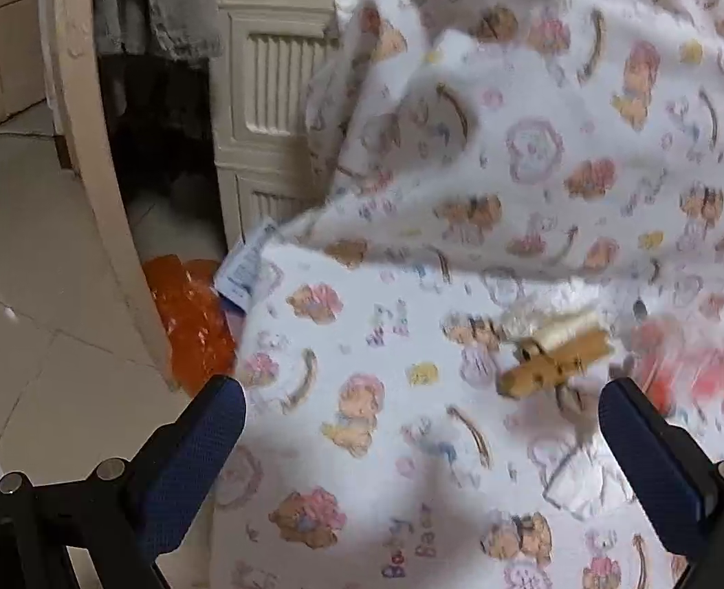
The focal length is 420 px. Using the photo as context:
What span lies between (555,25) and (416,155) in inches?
4.46

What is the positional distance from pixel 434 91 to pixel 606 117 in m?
0.093

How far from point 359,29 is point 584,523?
324mm

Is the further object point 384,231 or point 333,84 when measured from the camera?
point 333,84

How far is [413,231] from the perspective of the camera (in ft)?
0.820

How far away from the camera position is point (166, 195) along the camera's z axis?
1028 mm

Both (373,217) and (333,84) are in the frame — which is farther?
(333,84)

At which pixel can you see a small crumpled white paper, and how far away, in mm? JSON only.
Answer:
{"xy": [588, 476], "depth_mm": 191}

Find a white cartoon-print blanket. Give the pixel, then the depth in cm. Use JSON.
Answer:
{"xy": [354, 486], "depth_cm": 18.7}

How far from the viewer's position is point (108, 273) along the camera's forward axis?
32.24 inches

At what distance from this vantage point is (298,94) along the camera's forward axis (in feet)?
1.670

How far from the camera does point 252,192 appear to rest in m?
0.637

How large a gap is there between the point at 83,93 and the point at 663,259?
515mm

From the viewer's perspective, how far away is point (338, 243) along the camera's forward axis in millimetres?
278

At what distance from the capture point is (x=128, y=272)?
46.3cm

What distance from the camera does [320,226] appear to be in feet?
0.870

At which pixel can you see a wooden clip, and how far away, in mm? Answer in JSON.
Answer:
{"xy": [560, 356], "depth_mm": 221}

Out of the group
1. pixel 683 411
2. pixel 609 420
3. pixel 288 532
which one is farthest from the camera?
pixel 683 411

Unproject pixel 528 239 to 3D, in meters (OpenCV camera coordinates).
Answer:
(0.101, -0.033, 0.241)

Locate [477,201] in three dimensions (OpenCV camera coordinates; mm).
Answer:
(61, -49, 214)

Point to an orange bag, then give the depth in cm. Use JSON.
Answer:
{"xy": [189, 321], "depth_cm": 62.0}
